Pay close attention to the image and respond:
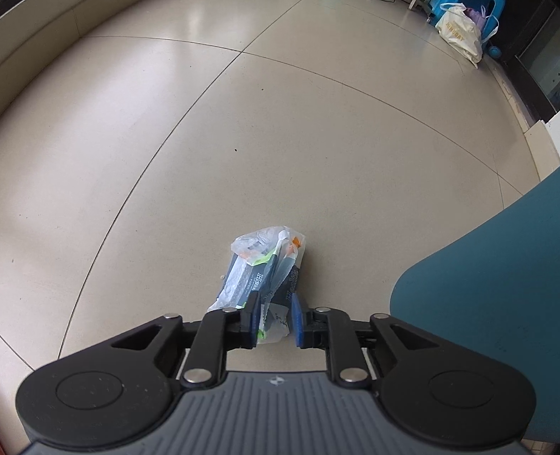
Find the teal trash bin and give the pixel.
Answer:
[492,281]

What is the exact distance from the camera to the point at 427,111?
1.428 ft

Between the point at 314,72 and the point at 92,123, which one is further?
the point at 314,72

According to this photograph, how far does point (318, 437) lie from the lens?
39mm

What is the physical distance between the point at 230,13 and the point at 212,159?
1.520 feet

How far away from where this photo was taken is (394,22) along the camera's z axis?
0.647 metres

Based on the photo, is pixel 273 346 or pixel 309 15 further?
pixel 309 15

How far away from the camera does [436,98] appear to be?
0.468 metres

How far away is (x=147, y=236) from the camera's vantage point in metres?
0.256

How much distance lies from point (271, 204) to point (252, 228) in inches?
1.44

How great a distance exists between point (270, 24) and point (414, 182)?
1.532 ft

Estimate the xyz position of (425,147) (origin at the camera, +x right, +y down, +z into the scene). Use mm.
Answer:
(249, -138, 390)

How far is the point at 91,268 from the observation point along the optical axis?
230 mm

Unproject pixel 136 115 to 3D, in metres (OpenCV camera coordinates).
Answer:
(-0.204, -0.160, 0.312)

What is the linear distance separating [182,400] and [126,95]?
42.8 cm

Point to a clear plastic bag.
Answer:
(265, 267)

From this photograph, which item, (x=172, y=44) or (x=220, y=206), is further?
(x=172, y=44)

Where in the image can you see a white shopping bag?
[458,36]

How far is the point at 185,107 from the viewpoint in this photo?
0.331 metres

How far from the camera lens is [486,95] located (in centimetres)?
58.9
